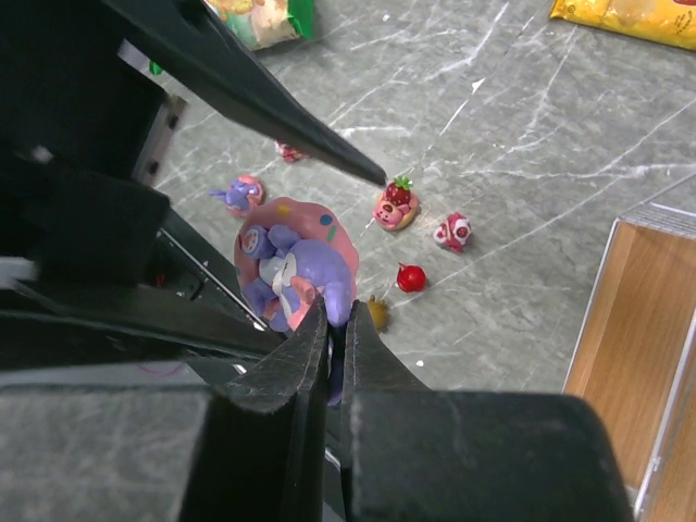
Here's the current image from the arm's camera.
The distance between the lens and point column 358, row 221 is 60 cm.
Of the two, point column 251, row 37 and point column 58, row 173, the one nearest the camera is point column 58, row 173.
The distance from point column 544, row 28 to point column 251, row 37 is 41 cm.
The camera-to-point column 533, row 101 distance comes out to 56 cm.
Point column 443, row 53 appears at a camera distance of 60 cm.
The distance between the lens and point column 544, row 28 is 57 cm.
